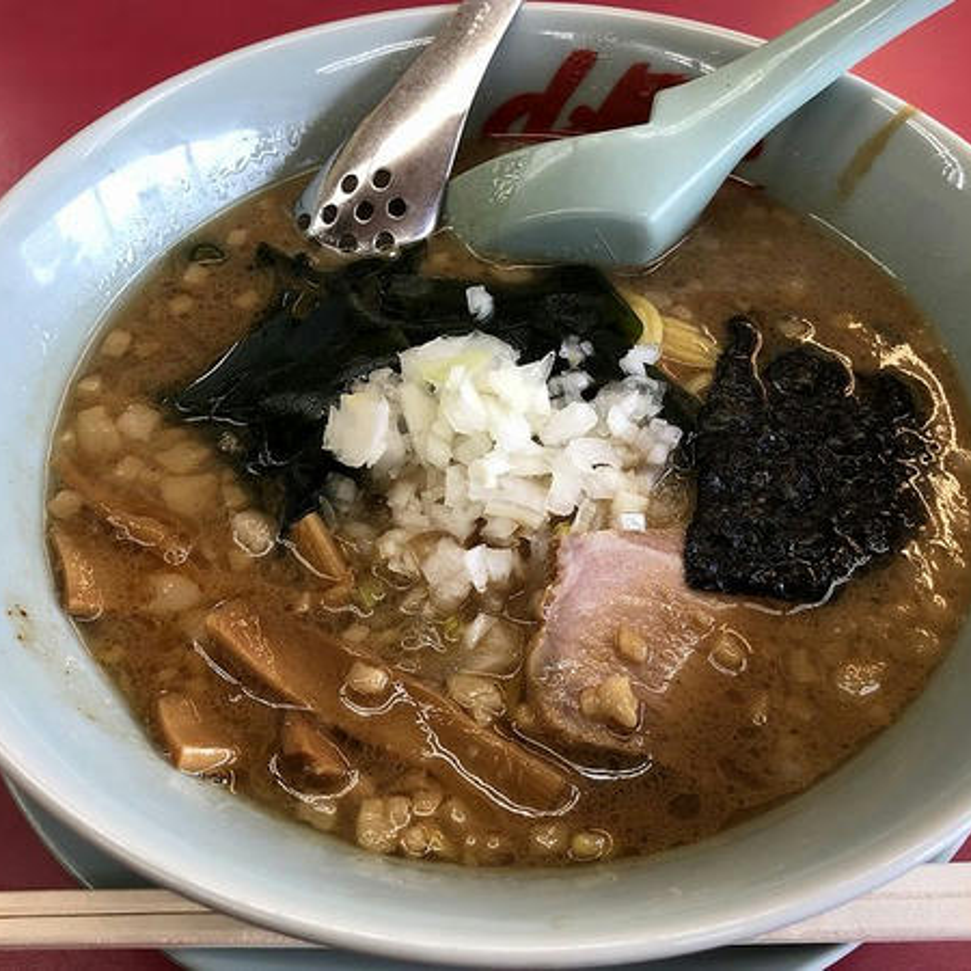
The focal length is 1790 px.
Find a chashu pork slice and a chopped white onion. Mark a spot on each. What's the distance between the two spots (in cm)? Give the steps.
Chashu pork slice: at (622, 646), depth: about 32.9 cm
Chopped white onion: at (497, 456), depth: about 34.3 cm
Gap in the image plane: about 4.2 cm
Depth gap = 34.3 - 32.9 = 1.4 cm
Total distance = sqrt(gap in the image plane^2 + depth gap^2) = sqrt(4.2^2 + 1.4^2) = 4.4 cm
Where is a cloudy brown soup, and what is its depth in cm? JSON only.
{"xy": [508, 538], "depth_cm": 34.2}
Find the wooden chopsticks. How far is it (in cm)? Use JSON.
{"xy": [862, 918], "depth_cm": 28.8}
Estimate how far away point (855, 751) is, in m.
0.31
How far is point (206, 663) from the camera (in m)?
0.33
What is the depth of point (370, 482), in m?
0.35
